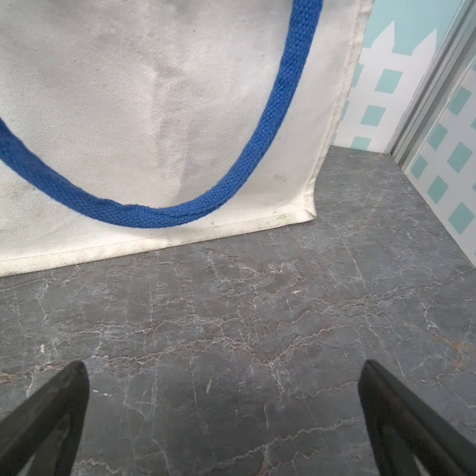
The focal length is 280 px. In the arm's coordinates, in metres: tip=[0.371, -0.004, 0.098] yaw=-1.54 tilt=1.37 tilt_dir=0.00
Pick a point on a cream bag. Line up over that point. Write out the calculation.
Cream bag: pixel (81, 119)
Spot straight below the gripper: (205, 465)
Gap right in the picture ≈ -0.091 m
Gap up in the picture ≈ 0.124 m
Picture right, in the arm's axes = (cos(yaw), sin(yaw)) = (cos(-1.54), sin(-1.54)) = (0.031, -1.000)
Picture up, in the arm's axes = (-sin(yaw), cos(yaw)) = (1.000, 0.031)
Move = gap right × picture right + gap up × picture up = -0.091 × (0.031, -1.000) + 0.124 × (1.000, 0.031) = (0.121, 0.095) m
Goal = tip + move = (0.371, -0.004) + (0.121, 0.095) = (0.492, 0.091) m
Length of the move = √(0.121² + 0.095²) = 0.154 m
Lined up before moving (within 0.02 m)? 0.154 ≥ 0.02, so no
